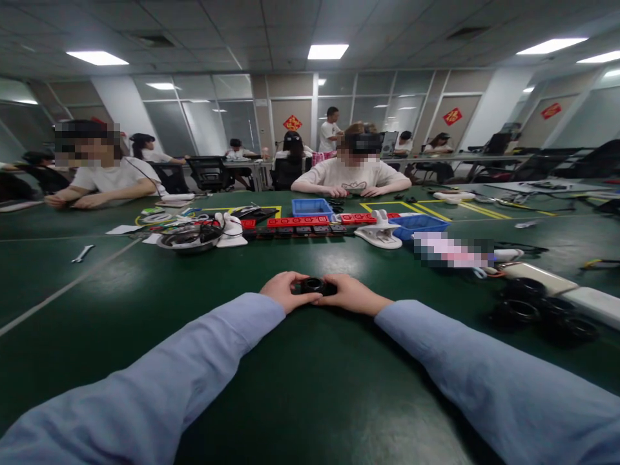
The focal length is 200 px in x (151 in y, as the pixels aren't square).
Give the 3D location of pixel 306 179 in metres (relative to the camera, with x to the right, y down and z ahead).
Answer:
(-0.028, -0.394, 1.143)

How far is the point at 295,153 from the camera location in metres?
2.15

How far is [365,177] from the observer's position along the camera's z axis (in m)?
1.22

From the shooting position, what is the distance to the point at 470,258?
44.7 cm

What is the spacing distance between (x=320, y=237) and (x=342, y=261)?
5.07 inches

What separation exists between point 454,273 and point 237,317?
45.6cm

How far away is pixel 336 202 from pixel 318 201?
0.417ft

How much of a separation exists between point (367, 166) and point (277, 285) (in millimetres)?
1138

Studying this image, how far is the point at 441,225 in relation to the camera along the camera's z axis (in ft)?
1.99

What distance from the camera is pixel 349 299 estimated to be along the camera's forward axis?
322 millimetres

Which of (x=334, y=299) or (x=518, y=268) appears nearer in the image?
(x=334, y=299)

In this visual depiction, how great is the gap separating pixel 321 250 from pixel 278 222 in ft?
0.61

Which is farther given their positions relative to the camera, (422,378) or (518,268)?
(518,268)

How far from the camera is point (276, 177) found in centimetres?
265.3

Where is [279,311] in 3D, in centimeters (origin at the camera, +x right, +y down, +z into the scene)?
(-4.5, 15.3, 28.6)

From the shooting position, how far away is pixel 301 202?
32.52 inches

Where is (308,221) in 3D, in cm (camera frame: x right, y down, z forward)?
(-0.9, -4.7, 63.2)

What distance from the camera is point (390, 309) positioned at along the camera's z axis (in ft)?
0.94

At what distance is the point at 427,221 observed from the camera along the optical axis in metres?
0.67

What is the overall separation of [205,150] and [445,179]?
6.07 m
